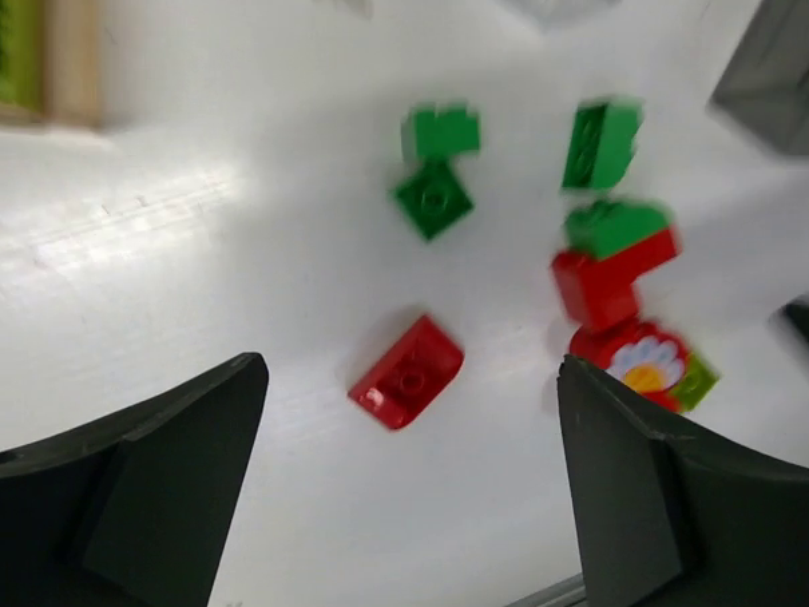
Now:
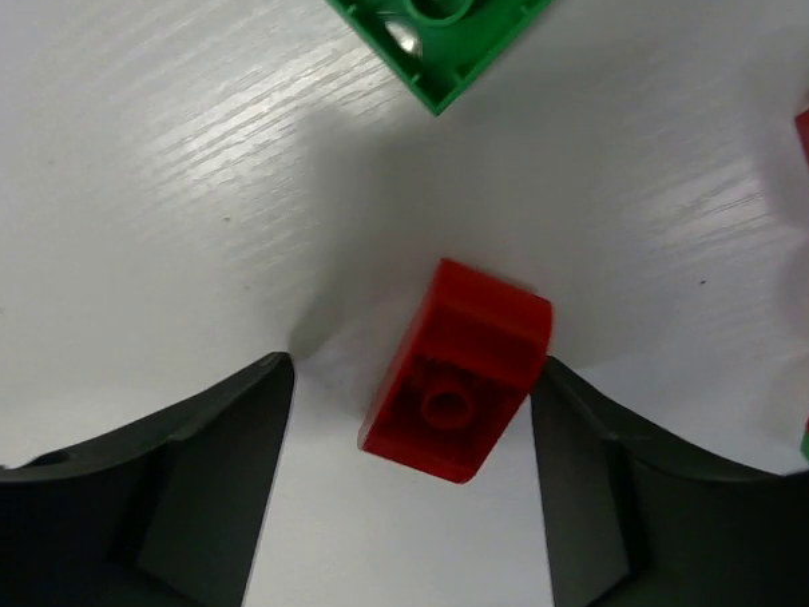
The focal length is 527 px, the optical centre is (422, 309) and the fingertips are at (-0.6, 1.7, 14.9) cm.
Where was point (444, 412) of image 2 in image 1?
[409, 385]
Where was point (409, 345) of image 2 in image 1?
[401, 353]
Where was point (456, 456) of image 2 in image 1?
[407, 408]
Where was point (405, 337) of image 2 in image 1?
[395, 348]
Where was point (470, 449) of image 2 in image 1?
[414, 406]
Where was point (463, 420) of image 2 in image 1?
[417, 390]
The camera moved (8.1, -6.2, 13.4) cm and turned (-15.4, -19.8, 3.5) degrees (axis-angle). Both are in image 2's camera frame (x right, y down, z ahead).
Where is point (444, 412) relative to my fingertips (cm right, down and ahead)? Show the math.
Same point in image 1: (409, 385)
Lens distortion: small
Corrected for the turn = (409, 385) rotated by (15.4, 19.8, -3.5) degrees = (599, 236)
Parallax in y = 236 - 412 = -176 px
Pixels from centre = 236 - 309 = -73 px
Depth = (focal length × move down - pixels from centre × move ahead) / parallax = (527 × (-6.2) - (-73) × 13.4) / (-176) = (-3267.4 - (-978.2)) / (-176) = -2289.2 / (-176) = 13.0 cm
Right of the camera = (x - centre x) × depth / focal length = (444 - 422) × 13.0 / 527 = 0.5 cm
Down from the camera = (y - centre y) × depth / focal length = (412 - 309) × 13.0 / 527 = 2.5 cm
Offset = (right, down, depth) - fingertips = (0.5, 2.5, 13.0) - (-0.6, 1.7, 14.9) = (1.1, 0.8, -1.9) cm
If I closed now, would that point be between the fingertips? yes
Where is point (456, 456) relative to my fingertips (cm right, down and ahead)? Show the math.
Same point in image 1: (407, 408)
Lens distortion: small
Corrected for the turn = (407, 408) rotated by (15.4, 19.8, -3.5) degrees = (597, 260)
Parallax in y = 260 - 456 = -196 px
Pixels from centre = 260 - 309 = -49 px
Depth = (focal length × move down - pixels from centre × move ahead) / parallax = (527 × (-6.2) - (-49) × 13.4) / (-196) = (-3267.4 - (-656.6)) / (-196) = -2610.8 / (-196) = 13.3 cm
Right of the camera = (x - centre x) × depth / focal length = (456 - 422) × 13.3 / 527 = 0.9 cm
Down from the camera = (y - centre y) × depth / focal length = (456 - 309) × 13.3 / 527 = 3.7 cm
Offset = (right, down, depth) - fingertips = (0.9, 3.7, 13.3) - (-0.6, 1.7, 14.9) = (1.5, 2.0, -1.6) cm
If I closed now, would that point be between the fingertips? maybe
